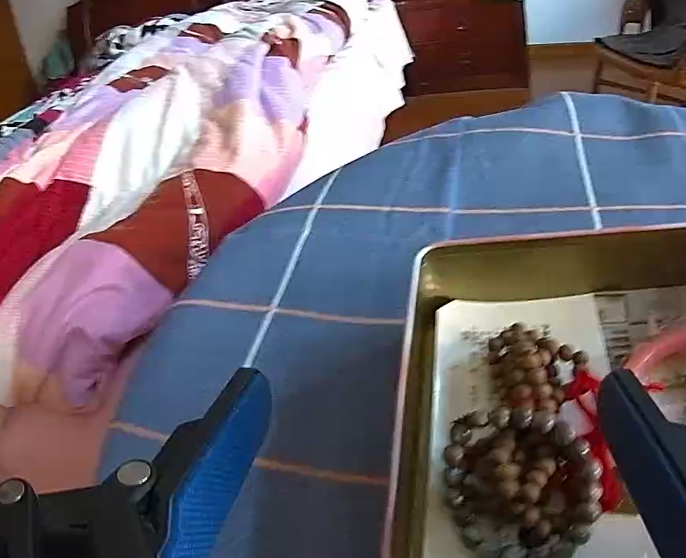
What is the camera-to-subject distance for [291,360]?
0.243 metres

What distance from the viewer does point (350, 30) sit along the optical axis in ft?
4.362

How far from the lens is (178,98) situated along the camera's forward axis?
2.454 feet

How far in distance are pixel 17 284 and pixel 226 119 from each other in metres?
0.386

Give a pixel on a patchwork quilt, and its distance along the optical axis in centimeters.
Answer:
[114,191], 67.5 centimeters

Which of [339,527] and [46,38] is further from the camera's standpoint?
[46,38]

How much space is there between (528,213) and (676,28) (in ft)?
3.929

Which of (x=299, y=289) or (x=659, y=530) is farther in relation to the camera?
(x=299, y=289)

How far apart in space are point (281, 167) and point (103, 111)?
0.449 meters

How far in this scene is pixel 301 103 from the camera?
0.841m

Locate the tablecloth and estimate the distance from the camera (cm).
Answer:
(505,175), 31.3 cm

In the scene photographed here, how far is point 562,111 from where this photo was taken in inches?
13.84

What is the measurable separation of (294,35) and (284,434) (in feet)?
3.294

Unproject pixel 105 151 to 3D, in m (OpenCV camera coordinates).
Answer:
(-0.390, -0.193, 0.691)

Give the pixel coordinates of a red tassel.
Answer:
[609, 486]

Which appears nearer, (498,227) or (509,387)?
(509,387)

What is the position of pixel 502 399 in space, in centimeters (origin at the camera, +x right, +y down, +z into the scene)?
(6.3, 5.0, 18.4)

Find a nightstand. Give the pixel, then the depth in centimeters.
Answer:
(466, 41), 179.9 centimeters

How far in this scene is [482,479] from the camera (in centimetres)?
15.9

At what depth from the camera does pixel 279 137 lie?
72.2 cm

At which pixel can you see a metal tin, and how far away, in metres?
[419,285], 0.203 metres

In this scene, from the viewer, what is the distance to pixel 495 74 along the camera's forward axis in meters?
1.868
